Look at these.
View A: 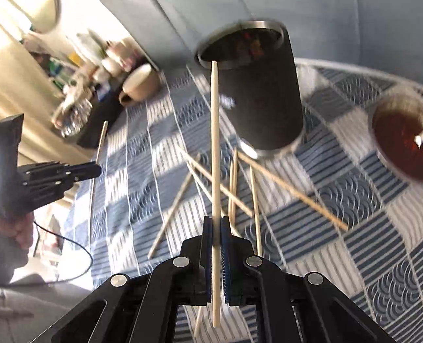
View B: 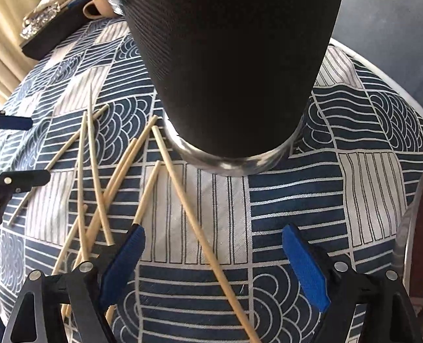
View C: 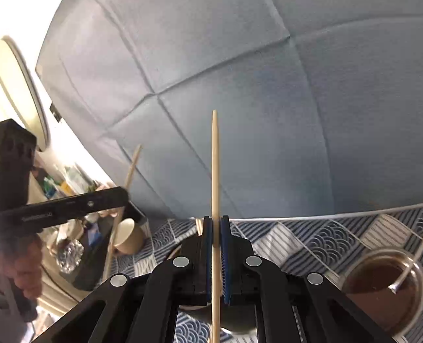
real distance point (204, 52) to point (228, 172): 19.9 centimetres
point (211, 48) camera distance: 20.5 centimetres
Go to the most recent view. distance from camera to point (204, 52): 21.2 centimetres
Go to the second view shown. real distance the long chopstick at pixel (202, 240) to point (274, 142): 7.6 centimetres
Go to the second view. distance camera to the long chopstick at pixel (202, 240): 12.1 centimetres
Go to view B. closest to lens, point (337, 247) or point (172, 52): point (172, 52)
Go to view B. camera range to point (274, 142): 12.2 centimetres
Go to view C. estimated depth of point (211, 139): 30.4 centimetres
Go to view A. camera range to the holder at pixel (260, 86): 18.0 centimetres
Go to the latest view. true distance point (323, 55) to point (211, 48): 12.8 centimetres
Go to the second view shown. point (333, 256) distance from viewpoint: 10.7 centimetres
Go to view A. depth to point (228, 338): 18.7 centimetres
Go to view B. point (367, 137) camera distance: 13.6 centimetres
